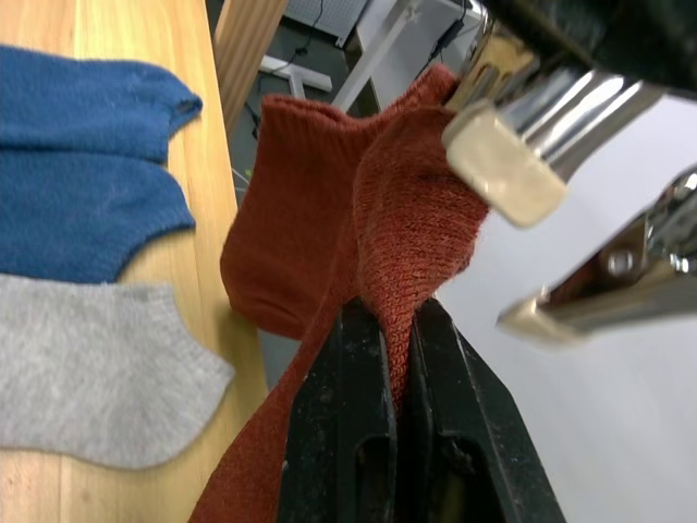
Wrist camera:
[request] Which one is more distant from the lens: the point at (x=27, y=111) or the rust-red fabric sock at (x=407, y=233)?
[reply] The point at (x=27, y=111) is deeper.
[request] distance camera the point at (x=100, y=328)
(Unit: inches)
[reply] It's roughly 8.8 in from the lens.
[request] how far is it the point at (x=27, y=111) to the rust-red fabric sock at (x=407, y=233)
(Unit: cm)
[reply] Estimated: 29.1 cm.
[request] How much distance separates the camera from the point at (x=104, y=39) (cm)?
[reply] 32.7 cm or so.
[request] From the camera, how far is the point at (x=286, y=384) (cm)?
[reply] Somewhere near 9.0 cm.
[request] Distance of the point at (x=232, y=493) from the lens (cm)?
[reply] I'd say 9.5 cm.
